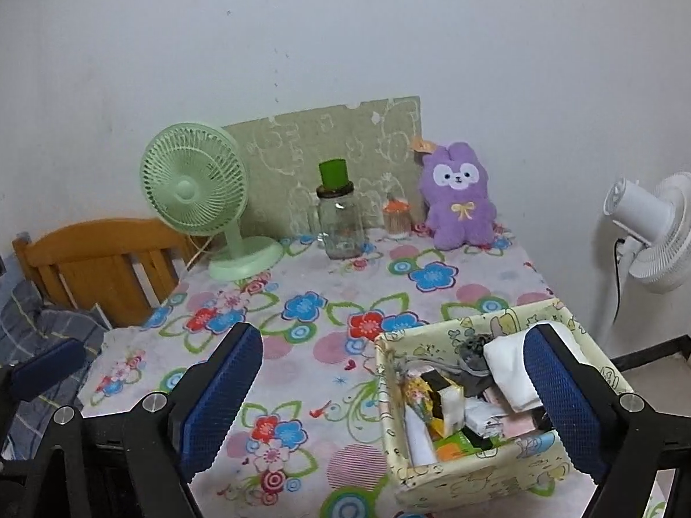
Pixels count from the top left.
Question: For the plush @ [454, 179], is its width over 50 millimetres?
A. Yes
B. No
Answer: A

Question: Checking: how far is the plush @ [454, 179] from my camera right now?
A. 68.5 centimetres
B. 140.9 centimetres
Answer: A

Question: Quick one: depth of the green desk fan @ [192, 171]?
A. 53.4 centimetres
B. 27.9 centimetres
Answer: A

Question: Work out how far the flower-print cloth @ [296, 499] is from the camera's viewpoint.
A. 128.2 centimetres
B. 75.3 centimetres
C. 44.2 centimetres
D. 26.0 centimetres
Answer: D

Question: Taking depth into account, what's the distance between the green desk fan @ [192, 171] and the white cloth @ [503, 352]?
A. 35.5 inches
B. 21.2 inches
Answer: B

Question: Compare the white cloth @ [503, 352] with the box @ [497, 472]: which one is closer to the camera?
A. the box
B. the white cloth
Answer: A

